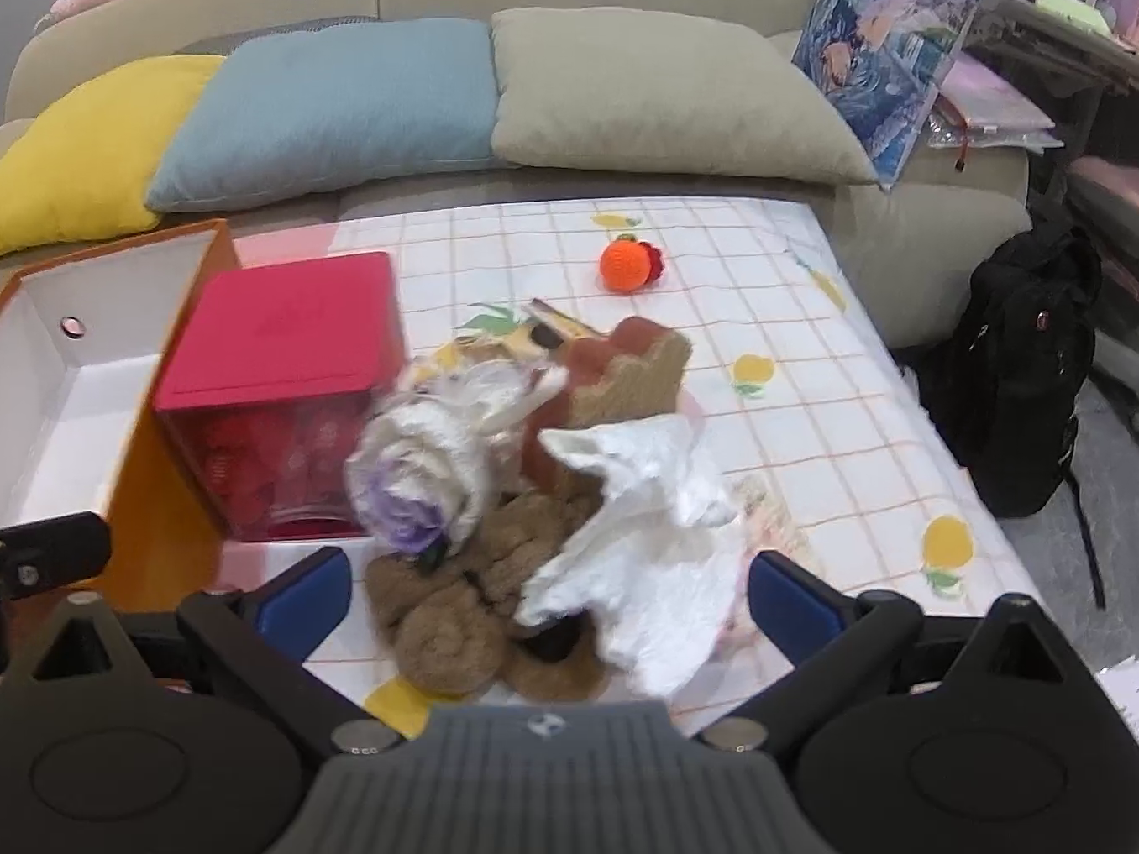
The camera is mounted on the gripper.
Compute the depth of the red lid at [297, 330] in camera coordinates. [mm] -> The red lid at [297, 330] sits about 303 mm away.
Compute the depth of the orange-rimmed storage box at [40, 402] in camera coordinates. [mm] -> The orange-rimmed storage box at [40, 402] sits about 402 mm away.
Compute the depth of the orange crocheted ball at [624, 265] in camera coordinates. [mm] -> The orange crocheted ball at [624, 265] sits about 507 mm away.
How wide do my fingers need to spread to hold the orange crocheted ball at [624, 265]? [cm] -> Roughly 4.4 cm.
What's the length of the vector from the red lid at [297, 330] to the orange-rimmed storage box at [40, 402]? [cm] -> I'd say 31.8 cm.
